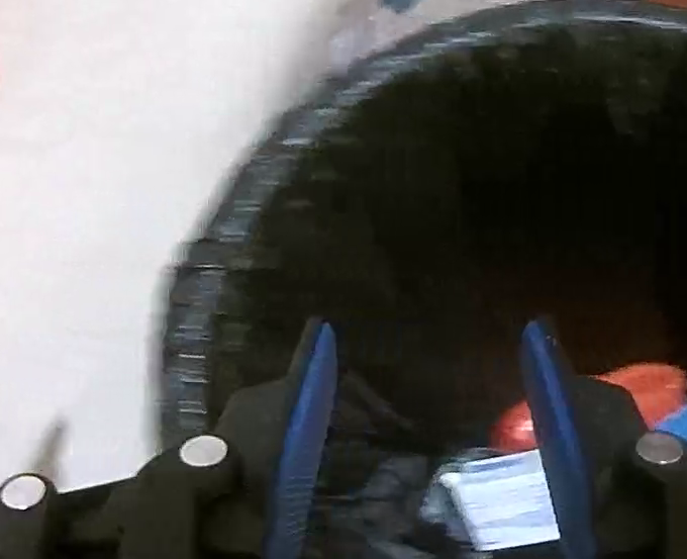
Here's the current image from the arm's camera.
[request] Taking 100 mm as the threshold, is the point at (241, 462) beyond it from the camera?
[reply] No.
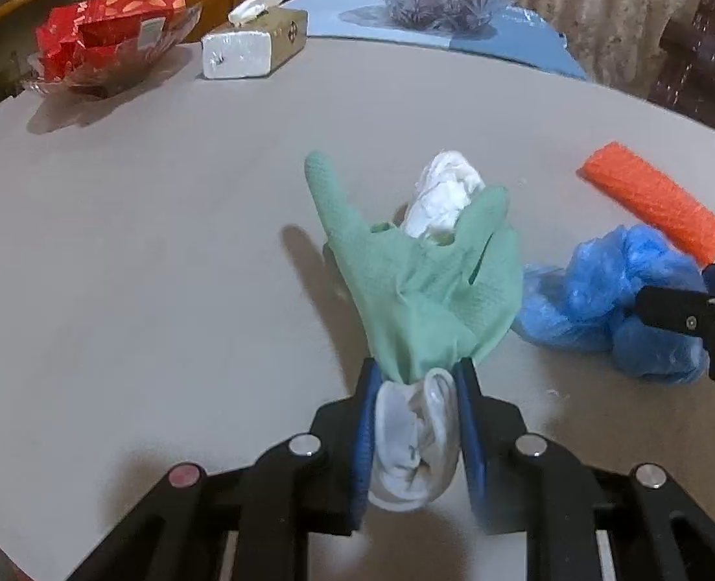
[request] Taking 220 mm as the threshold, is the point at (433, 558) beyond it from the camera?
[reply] No.
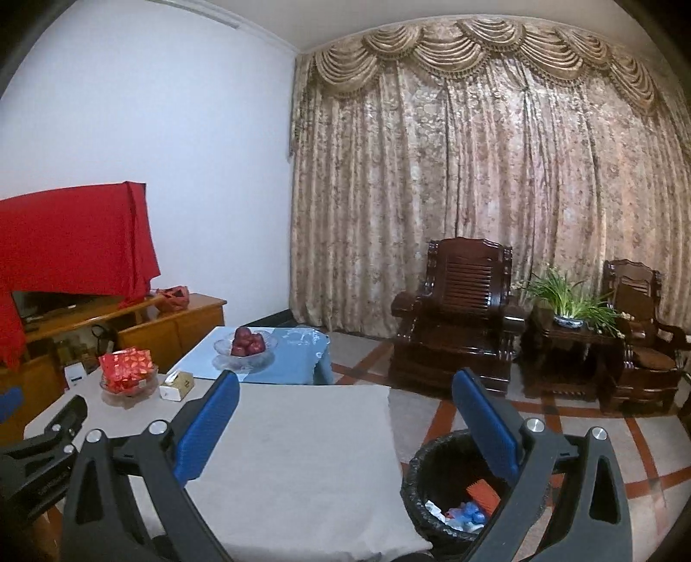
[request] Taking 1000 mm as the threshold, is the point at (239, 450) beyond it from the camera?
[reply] No.
